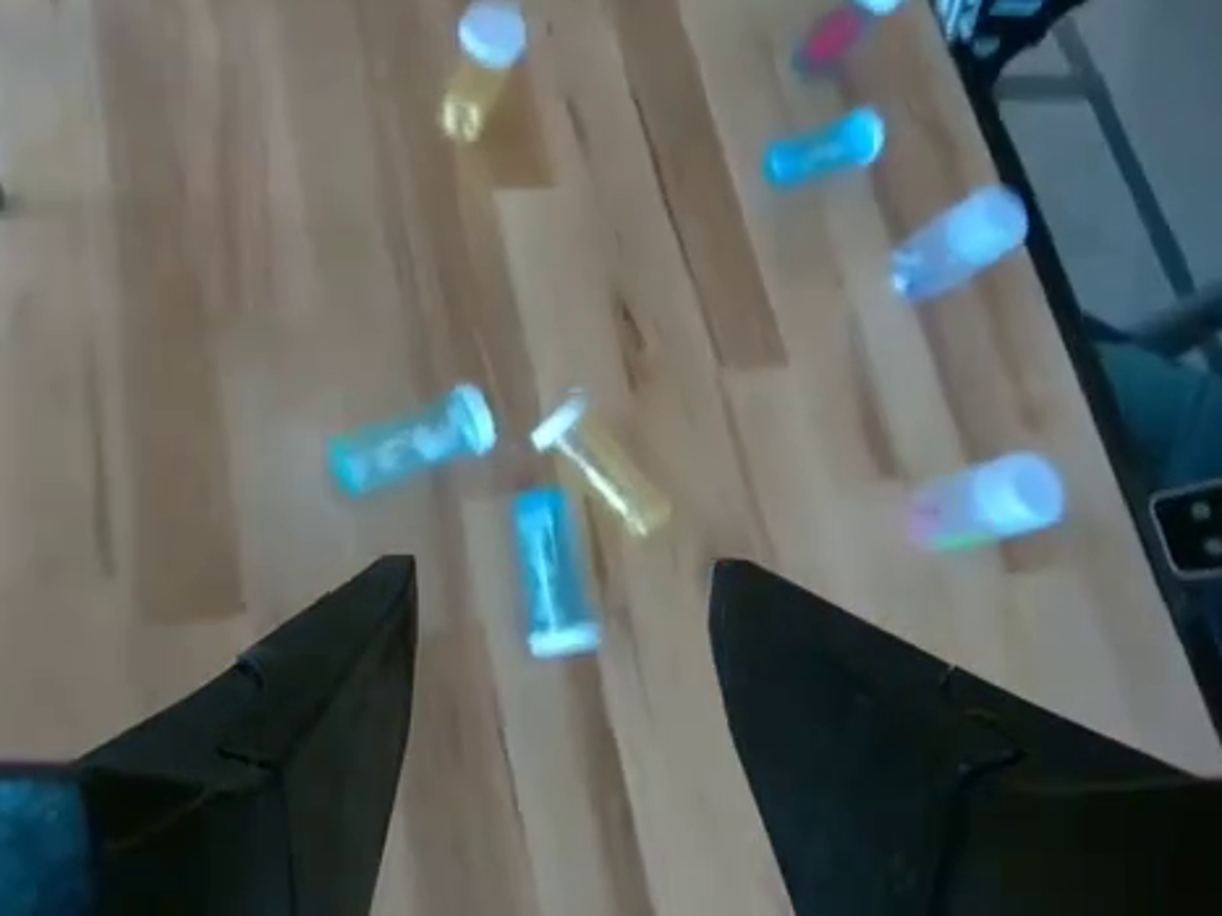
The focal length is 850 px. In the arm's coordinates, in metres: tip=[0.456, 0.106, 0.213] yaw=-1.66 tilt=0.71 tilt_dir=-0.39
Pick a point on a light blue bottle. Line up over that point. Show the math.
Light blue bottle: at (378, 456)
Spot straight below the gripper: (385, 692)
Error right in the image ≈ -0.008 m
Error up in the image ≈ 0.090 m
Image right, in the arm's axes = (cos(yaw), sin(yaw)) = (cos(-1.66), sin(-1.66)) = (-0.089, -0.996)
Image up, in the arm's axes = (-sin(yaw), cos(yaw)) = (0.996, -0.089)
Move = error right × image right + error up × image up = -0.008 × (-0.089, -0.996) + 0.090 × (0.996, -0.089) = (0.090, 0.000) m
New position = tip + move = (0.456, 0.106) + (0.090, 0.000) = (0.546, 0.106) m
Distance to move = √(0.090² + 0.000²) = 0.090 m
Lined up before moving (within 0.02 m)? 0.090 ≥ 0.02, so no
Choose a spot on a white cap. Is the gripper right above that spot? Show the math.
White cap: at (493, 24)
Spot straight below the gripper: (385, 692)
Error right in the image ≈ 0.026 m
Error up in the image ≈ 0.260 m
Image right, in the arm's axes = (cos(yaw), sin(yaw)) = (cos(-1.66), sin(-1.66)) = (-0.089, -0.996)
Image up, in the arm's axes = (-sin(yaw), cos(yaw)) = (0.996, -0.089)
Move = error right × image right + error up × image up = 0.026 × (-0.089, -0.996) + 0.260 × (0.996, -0.089) = (0.257, -0.049) m
New position = tip + move = (0.456, 0.106) + (0.257, -0.049) = (0.713, 0.057) m
Distance to move = √(0.257² + (-0.049)²) = 0.262 m
Lined up (within 0.02 m)? 0.262 ≥ 0.02, so no
